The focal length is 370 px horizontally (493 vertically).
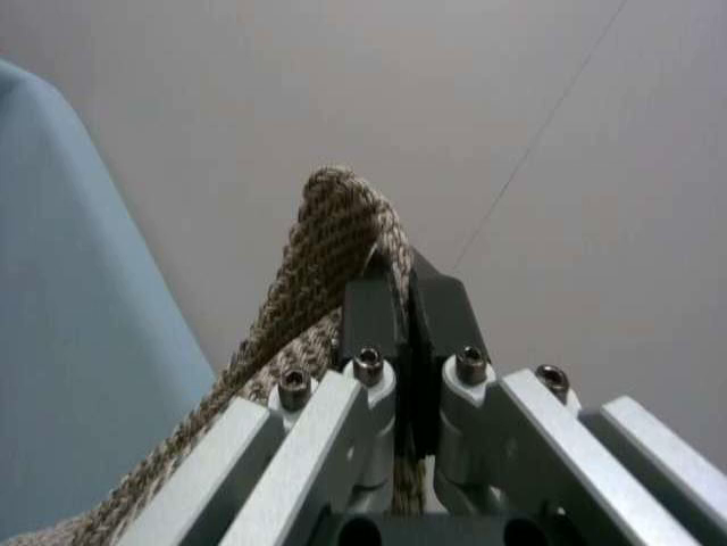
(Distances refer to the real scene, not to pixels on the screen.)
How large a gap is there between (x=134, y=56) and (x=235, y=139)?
52.3 centimetres

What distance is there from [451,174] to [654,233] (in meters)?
0.336

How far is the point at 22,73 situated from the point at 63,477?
0.883 meters

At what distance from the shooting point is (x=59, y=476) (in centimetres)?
57.0

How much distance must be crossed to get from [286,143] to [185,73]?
1.403ft

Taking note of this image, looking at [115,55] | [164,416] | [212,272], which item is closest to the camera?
[164,416]

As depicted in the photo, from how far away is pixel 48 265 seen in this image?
74.1 centimetres

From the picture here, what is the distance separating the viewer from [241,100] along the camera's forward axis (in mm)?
930

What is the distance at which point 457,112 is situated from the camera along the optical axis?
2.426ft

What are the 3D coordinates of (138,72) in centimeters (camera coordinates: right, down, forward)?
(-67.4, -46.1, 110.7)

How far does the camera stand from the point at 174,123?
3.268ft

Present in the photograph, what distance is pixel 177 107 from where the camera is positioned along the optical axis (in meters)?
1.009

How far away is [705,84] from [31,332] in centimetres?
126.2

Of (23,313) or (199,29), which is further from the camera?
(199,29)

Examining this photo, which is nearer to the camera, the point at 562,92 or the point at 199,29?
the point at 562,92

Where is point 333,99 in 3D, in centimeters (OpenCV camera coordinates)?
(-6.2, -30.0, 83.9)

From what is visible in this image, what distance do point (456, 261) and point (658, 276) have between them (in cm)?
31.0

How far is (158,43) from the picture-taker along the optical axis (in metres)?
1.103

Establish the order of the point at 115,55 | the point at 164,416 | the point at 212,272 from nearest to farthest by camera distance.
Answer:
the point at 164,416 → the point at 212,272 → the point at 115,55

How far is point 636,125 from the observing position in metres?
0.643

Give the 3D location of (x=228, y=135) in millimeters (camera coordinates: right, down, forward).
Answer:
(-326, -259, 912)

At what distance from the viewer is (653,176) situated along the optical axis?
0.611 meters
